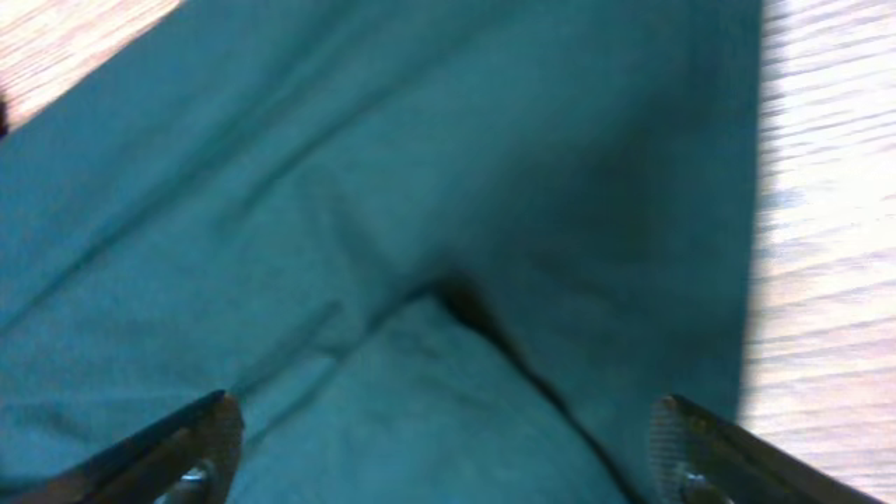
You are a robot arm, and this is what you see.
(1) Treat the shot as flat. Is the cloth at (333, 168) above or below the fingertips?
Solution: above
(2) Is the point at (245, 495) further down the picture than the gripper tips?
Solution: yes
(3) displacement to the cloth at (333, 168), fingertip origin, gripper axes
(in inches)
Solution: left by 1.8 inches, up by 0.9 inches, forward by 4.5 inches
